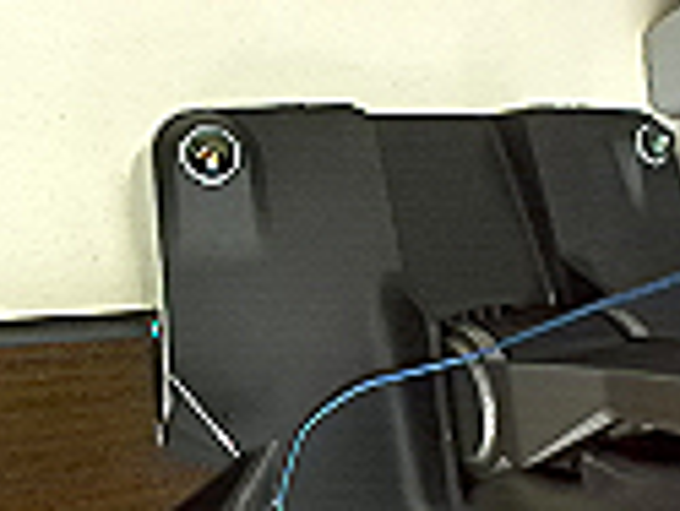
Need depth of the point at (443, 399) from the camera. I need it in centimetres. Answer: roughly 41.2 centimetres
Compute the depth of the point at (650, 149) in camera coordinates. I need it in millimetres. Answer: roughly 607 millimetres
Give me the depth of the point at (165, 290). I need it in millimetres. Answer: roughly 424 millimetres
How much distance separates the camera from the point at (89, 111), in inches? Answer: roughly 27.5 inches
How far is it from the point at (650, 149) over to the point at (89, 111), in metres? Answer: roughly 0.746 metres
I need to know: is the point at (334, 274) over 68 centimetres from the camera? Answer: no
